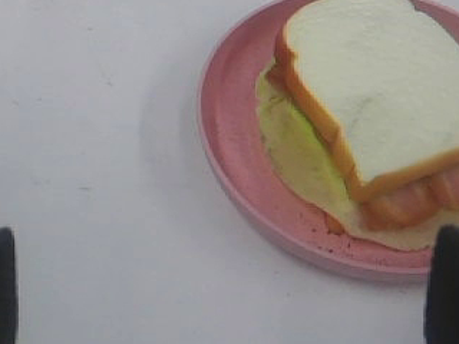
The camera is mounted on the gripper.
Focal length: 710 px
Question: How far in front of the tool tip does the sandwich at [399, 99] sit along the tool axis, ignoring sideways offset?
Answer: 265 millimeters

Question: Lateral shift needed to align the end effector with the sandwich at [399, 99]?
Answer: 102 millimeters right

